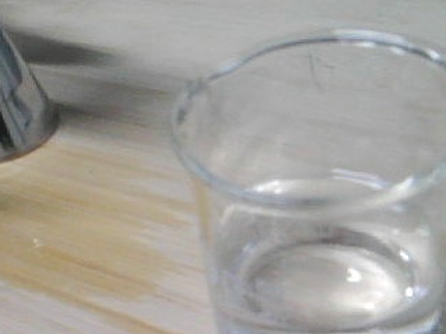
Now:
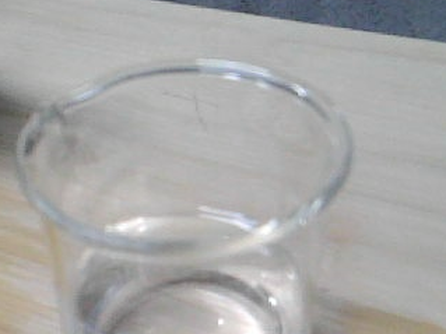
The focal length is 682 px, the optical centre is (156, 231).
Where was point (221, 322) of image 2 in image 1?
[353, 274]
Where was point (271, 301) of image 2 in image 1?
[403, 255]
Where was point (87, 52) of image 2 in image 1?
[198, 25]
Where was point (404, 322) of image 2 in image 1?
out of view
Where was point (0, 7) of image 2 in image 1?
out of view
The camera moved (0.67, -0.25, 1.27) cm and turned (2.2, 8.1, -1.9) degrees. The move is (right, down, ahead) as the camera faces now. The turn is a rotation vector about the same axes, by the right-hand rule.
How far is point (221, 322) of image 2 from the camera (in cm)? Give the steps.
Match in image 1: (353, 274)
Lens distortion: small
Without the rotation = (353, 274) rotated by (-2.2, -8.1, 1.9) degrees = (251, 304)
Disparity in x = 251 − 221 = 30 px
Pixels from centre = 251 − 156 = 95 px
Depth = (focal length × move right − pixels from centre × move ahead) ÷ disparity = (682 × 0.67 − 95 × 1.27) ÷ 30 = (456.94 − 120.65) ÷ 30 = 336.29 ÷ 30 = 11.2 cm
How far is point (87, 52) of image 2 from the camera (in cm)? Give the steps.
Match in image 1: (198, 25)
Lens distortion: small
Without the rotation = (198, 25) rotated by (-2.2, -8.1, 1.9) degrees = (108, 53)
Disparity in x = 108 − 87 = 21 px
Pixels from centre = 108 − 156 = -48 px
Depth = (focal length × move right − pixels from centre × move ahead) ÷ disparity = (682 × 0.67 − (-48) × 1.27) ÷ 21 = (456.94 − (-60.96)) ÷ 21 = 517.9 ÷ 21 = 24.7 cm
